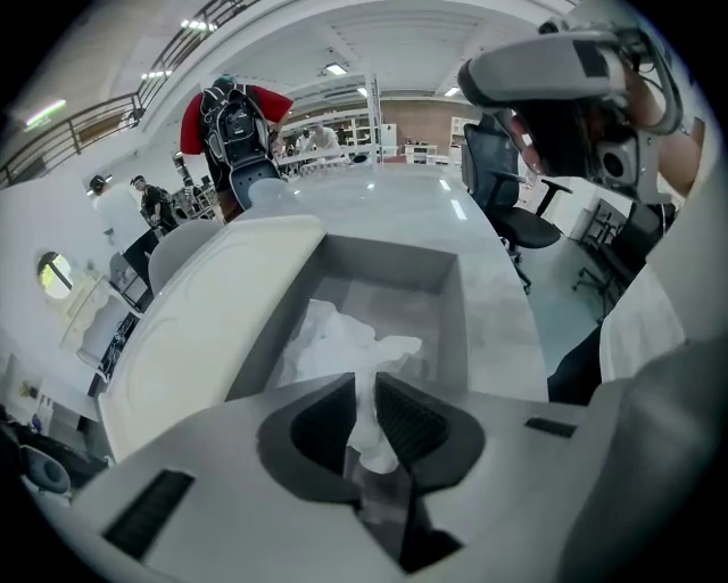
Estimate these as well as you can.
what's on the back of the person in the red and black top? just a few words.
a dark backpack
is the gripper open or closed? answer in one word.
closed
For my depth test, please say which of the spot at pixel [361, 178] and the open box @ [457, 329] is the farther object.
Comparing the spot at pixel [361, 178] with the open box @ [457, 329], the object at greater depth is the spot at pixel [361, 178].
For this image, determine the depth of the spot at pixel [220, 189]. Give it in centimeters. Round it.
The spot at pixel [220, 189] has a depth from the camera of 83cm.
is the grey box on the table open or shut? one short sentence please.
the grey box is open at the top.
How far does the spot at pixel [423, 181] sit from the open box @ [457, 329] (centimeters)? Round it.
distance from the open box @ [457, 329] to the spot at pixel [423, 181] is roughly 56cm
